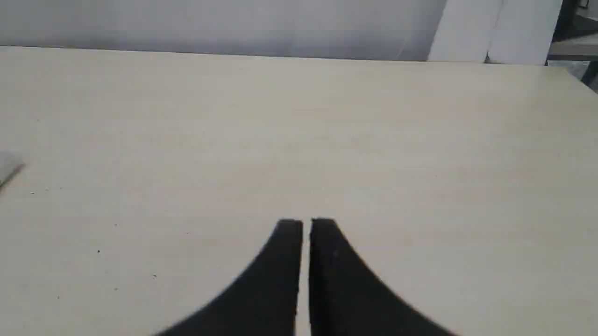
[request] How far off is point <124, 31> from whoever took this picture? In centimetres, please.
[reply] approx. 68.3 cm
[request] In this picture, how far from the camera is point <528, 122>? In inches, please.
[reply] approx. 22.0 in
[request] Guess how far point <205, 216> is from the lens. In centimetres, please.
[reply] approx. 36.8 cm
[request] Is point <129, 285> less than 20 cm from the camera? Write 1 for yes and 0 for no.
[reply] 0
